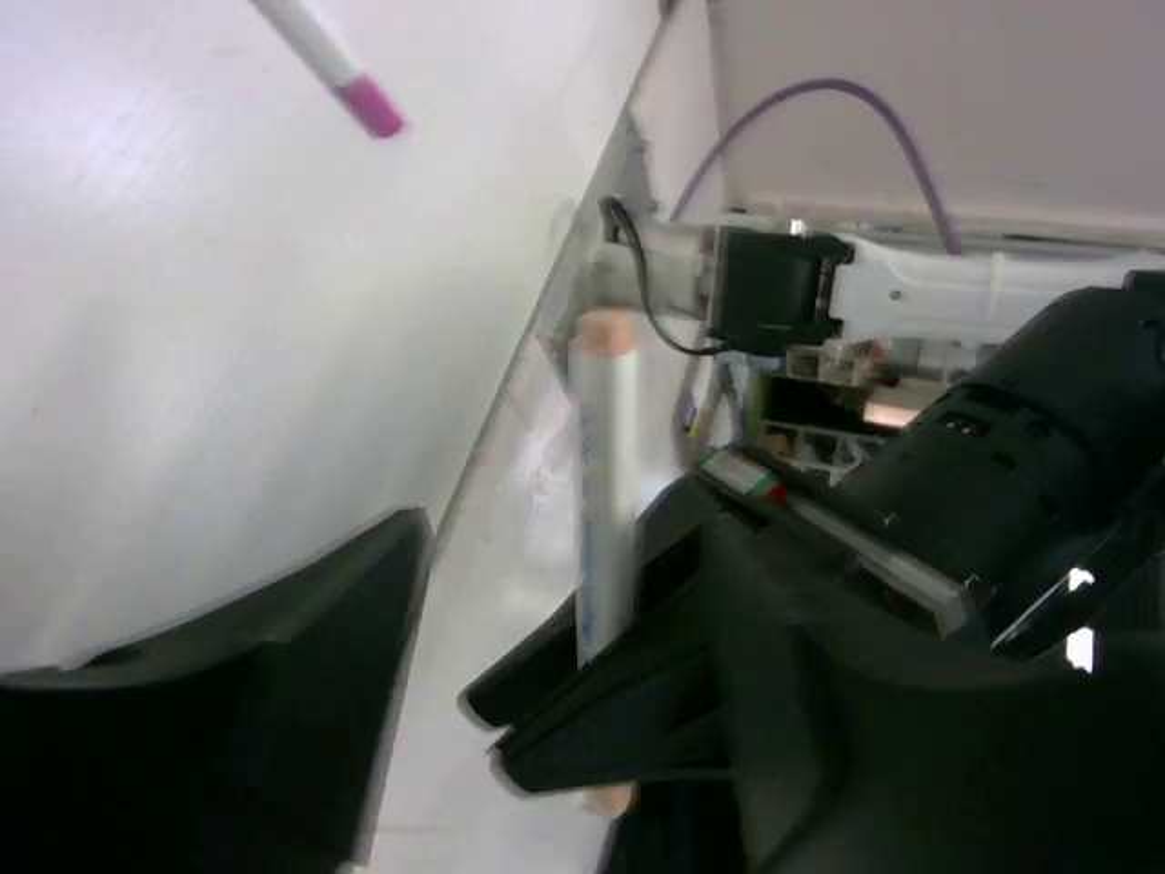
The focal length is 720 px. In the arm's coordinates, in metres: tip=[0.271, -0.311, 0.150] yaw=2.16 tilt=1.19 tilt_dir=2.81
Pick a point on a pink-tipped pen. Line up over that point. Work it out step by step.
Pink-tipped pen: pixel (328, 59)
Going straight down, the gripper lands at: (130, 444)
Gap right in the image: about 0.086 m
Gap up in the image: about 0.120 m
Image right, in the arm's axes = (cos(yaw), sin(yaw)) = (cos(2.16), sin(2.16)) = (-0.556, 0.831)
Image up, in the arm's axes = (-sin(yaw), cos(yaw)) = (-0.831, -0.556)
Move = gap right * image right + gap up * image up = 0.086 * (-0.556, 0.831) + 0.120 * (-0.831, -0.556) = (-0.148, 0.005) m
New position = tip + move = (0.271, -0.311) + (-0.148, 0.005) = (0.123, -0.306) m
Length of the move = sqrt((-0.148)^2 + 0.005^2) = 0.148 m
Lined up to begin with (within 0.02 m)? 0.148 >= 0.02, so no
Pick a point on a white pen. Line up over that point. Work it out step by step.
White pen: pixel (605, 474)
Going straight down, the gripper lands at: (130, 444)
Gap right in the image: about 0.002 m
Gap up in the image: about 0.012 m, after correcting for the viewing angle (in raw pixels, the point is below the landing spot)
Image right, in the arm's axes = (cos(yaw), sin(yaw)) = (cos(2.16), sin(2.16)) = (-0.556, 0.831)
Image up, in the arm's axes = (-sin(yaw), cos(yaw)) = (-0.831, -0.556)
Move = gap right * image right + gap up * image up = 0.002 * (-0.556, 0.831) + 0.012 * (-0.831, -0.556) = (-0.011, -0.005) m
New position = tip + move = (0.271, -0.311) + (-0.011, -0.005) = (0.260, -0.316) m
Length of the move = sqrt((-0.011)^2 + (-0.005)^2) = 0.012 m
Lined up to begin with (within 0.02 m)? 0.012 < 0.02, so yes
